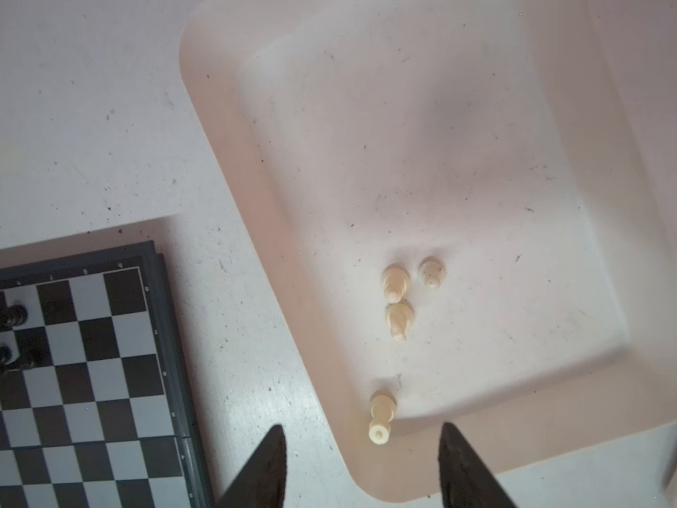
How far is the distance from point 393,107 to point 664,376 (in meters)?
0.201

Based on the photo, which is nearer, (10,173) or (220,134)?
(220,134)

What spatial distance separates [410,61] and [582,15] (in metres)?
0.083

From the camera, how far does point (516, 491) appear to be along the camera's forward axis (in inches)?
7.68

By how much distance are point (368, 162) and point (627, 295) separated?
0.537 feet

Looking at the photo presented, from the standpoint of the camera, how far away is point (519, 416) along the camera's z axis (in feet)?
0.584

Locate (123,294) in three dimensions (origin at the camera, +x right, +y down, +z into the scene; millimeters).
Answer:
(-141, 25, 218)

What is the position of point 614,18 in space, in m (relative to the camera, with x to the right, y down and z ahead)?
(0.148, -0.118, 0.161)

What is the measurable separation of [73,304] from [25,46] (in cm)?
17.4

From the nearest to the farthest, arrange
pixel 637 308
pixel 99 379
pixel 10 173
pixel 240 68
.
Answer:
pixel 637 308
pixel 240 68
pixel 99 379
pixel 10 173

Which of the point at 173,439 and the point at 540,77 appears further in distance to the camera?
the point at 173,439

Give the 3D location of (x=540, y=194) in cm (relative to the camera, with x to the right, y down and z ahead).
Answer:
(11.7, -3.2, 17.5)

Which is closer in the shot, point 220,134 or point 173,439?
point 220,134

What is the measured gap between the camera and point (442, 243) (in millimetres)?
188

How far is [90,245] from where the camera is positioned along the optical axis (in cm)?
24.4

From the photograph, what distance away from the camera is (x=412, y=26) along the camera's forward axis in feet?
0.599

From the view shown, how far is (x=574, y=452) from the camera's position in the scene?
14.7cm

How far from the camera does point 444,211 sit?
18.6cm

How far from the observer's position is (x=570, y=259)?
17.5cm

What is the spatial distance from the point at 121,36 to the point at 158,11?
1.22 inches

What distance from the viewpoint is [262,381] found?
225 millimetres

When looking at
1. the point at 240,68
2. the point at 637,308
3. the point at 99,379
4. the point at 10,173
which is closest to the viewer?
the point at 637,308

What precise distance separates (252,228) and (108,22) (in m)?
0.176
